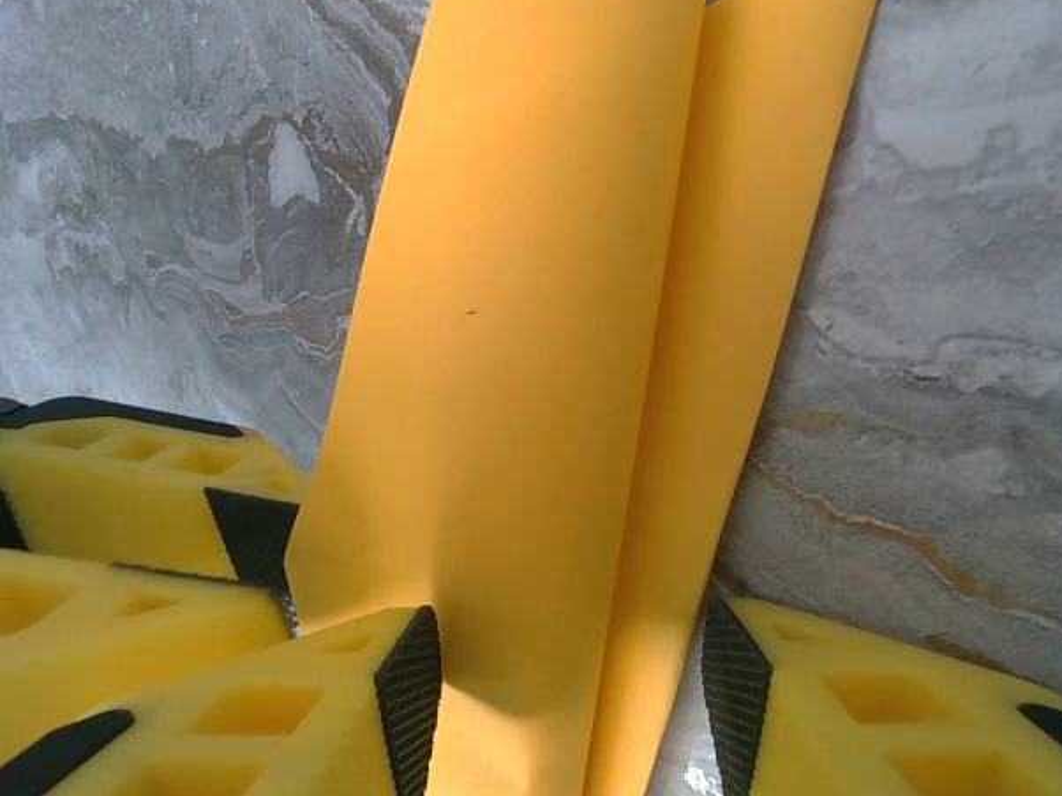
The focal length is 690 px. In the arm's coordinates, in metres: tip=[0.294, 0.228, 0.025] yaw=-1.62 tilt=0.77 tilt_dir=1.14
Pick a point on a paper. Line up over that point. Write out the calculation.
Paper: at (471, 480)
Going straight down, the gripper lands at: (574, 635)
Offset right in the image ≈ -0.012 m
Offset up in the image ≈ 0.021 m
Image right, in the arm's axes = (cos(yaw), sin(yaw)) = (cos(-1.62), sin(-1.62)) = (-0.049, -0.999)
Image up, in the arm's axes = (-sin(yaw), cos(yaw)) = (0.999, -0.049)
Move = offset right × image right + offset up × image up = -0.012 × (-0.049, -0.999) + 0.021 × (0.999, -0.049) = (0.022, 0.011) m
Target = tip + move = (0.294, 0.228) + (0.022, 0.011) = (0.316, 0.239) m
Length of the move = √(0.022² + 0.011²) = 0.025 m
Lined up before the move (within 0.02 m)? 0.025 ≥ 0.02, so no
